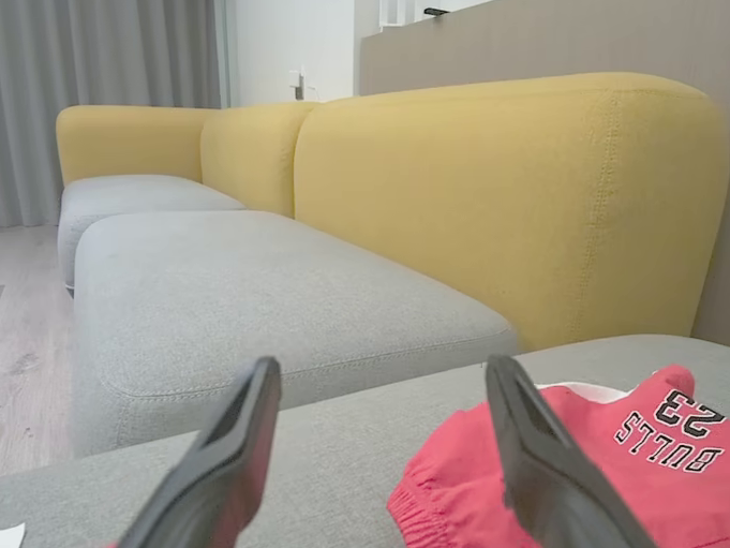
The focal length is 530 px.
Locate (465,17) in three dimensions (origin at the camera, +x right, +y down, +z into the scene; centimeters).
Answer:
(25.3, -63.4, 136.0)

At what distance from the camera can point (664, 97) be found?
708mm

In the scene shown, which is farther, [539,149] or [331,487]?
[539,149]

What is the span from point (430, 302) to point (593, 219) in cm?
24.5

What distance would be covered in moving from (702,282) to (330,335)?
0.617 m

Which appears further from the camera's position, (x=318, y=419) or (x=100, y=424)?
(x=100, y=424)

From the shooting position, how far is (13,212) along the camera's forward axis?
311.1 centimetres

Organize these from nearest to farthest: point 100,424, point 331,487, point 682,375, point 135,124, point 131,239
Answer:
1. point 331,487
2. point 682,375
3. point 100,424
4. point 131,239
5. point 135,124

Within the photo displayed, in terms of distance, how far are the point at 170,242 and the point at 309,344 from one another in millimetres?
526

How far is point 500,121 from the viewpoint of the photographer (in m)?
0.844

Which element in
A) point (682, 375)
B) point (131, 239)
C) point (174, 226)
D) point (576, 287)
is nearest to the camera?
point (682, 375)

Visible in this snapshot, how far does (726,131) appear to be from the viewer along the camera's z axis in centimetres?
77.1

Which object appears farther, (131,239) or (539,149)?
(131,239)

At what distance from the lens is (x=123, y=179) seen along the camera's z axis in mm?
2241

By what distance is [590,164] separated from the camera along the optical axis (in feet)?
2.286

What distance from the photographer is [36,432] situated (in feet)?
3.331

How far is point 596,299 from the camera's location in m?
0.723

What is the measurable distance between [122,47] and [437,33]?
2458 millimetres

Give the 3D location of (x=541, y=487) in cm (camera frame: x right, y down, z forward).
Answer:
(2.7, 3.2, 7.6)

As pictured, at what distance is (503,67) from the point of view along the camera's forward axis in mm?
1257

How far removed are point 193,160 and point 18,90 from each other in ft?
4.026

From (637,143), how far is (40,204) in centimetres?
336.6

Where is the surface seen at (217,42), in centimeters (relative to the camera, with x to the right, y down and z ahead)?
(-91.2, -143.0, 342.7)
